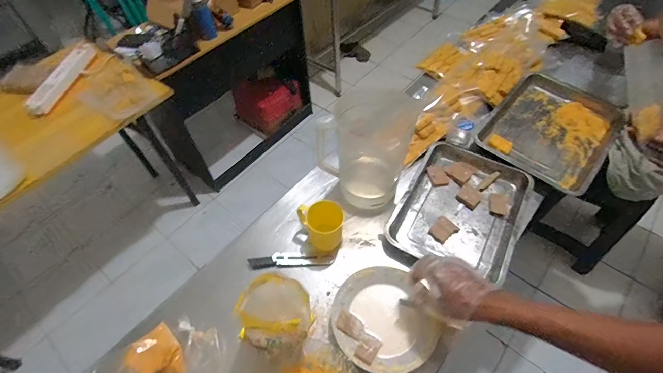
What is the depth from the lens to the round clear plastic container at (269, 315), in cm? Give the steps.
Edges: (233, 309), (311, 310)
Actual size across the view ≈ 13.7 cm
Apparent size = √((311 - 233)² + (310 - 309)²) = 78 px
Focal length ≈ 340 px
Distance from the camera = focal length × actual size / apparent size = 340 × 13.7 / 78 = 59.7 cm
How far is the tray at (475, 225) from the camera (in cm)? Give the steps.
Edges: (401, 197), (518, 236)
Actual size across the view ≈ 29.0 cm
Apparent size = √((518 - 401)² + (236 - 197)²) = 123 px
Distance from the camera = focal length × actual size / apparent size = 340 × 29.0 / 123 = 80.2 cm
